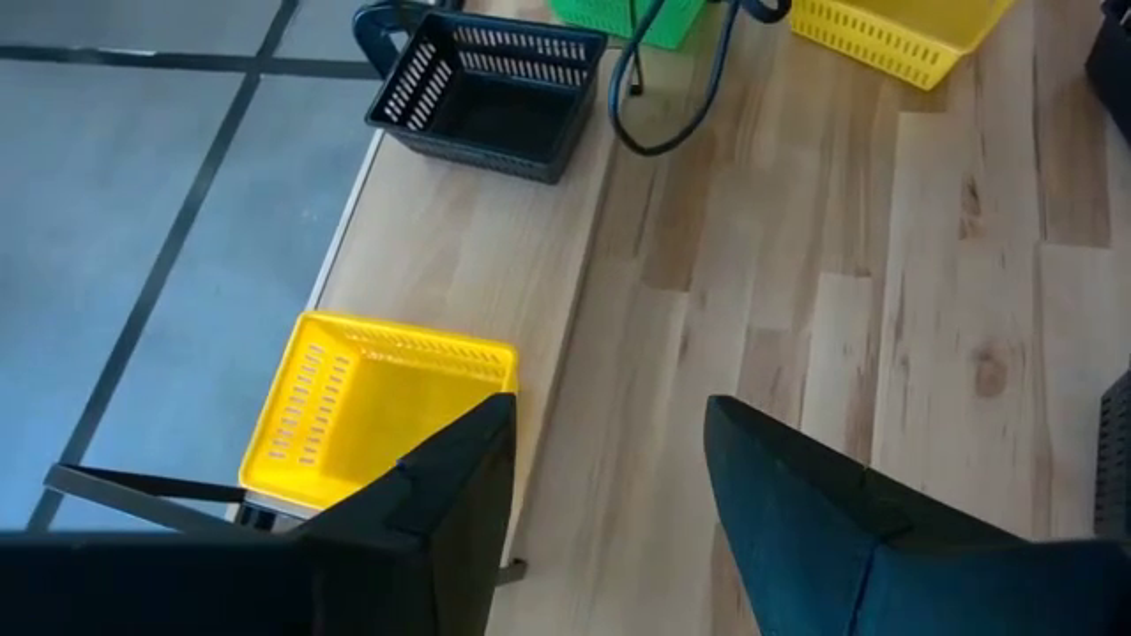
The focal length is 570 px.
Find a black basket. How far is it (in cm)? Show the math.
Pixel: (485, 99)
Endpoints: (396, 66), (589, 111)
Size in the image = sqrt((589 - 396)^2 + (111 - 66)^2) = 198 px
True size: about 15.6 cm
Depth = focal length * true size / size in the image = 570 * 15.6 / 198 = 44.9 cm
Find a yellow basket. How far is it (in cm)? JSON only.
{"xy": [379, 380], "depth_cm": 40.6}
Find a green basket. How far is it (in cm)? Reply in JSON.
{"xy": [665, 29], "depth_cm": 49.6}
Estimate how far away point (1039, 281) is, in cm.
38.0
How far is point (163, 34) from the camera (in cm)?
207.1
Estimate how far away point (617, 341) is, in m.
0.43
